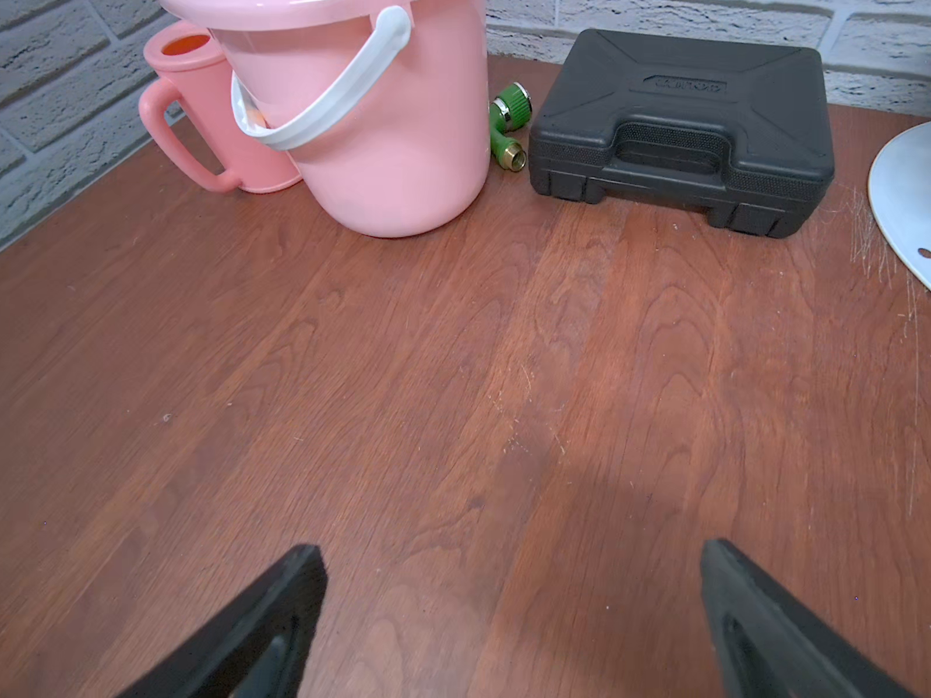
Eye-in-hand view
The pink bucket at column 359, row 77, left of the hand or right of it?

left

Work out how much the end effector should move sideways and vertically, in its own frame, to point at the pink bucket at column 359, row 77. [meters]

left: 0.091 m; up: 0.115 m

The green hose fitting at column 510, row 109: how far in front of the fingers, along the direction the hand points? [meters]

0.406 m

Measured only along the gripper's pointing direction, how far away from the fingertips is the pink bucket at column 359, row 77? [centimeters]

19.9 cm

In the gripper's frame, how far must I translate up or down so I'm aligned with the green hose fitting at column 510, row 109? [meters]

up: 0.110 m

